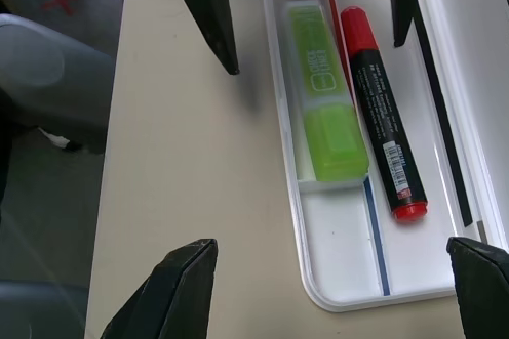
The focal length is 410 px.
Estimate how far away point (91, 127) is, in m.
0.396
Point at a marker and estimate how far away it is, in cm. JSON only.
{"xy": [404, 189], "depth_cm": 19.5}
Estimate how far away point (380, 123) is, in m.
0.204
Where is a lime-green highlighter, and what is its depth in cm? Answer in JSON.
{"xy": [339, 153], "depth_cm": 18.5}
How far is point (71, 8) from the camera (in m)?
1.129
